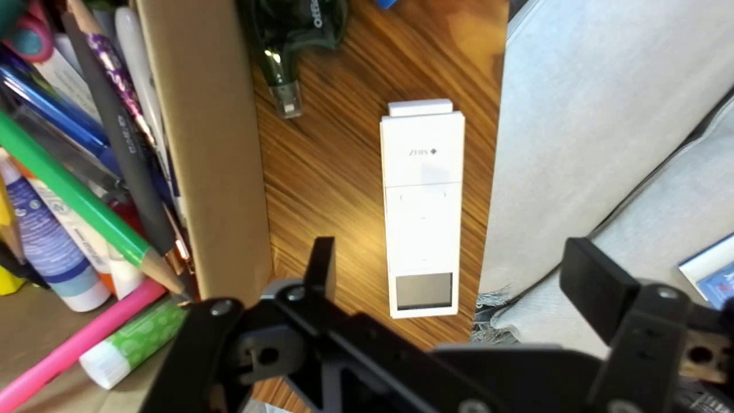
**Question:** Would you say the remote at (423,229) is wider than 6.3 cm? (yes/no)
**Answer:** no

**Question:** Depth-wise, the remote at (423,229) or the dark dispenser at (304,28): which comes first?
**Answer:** the dark dispenser

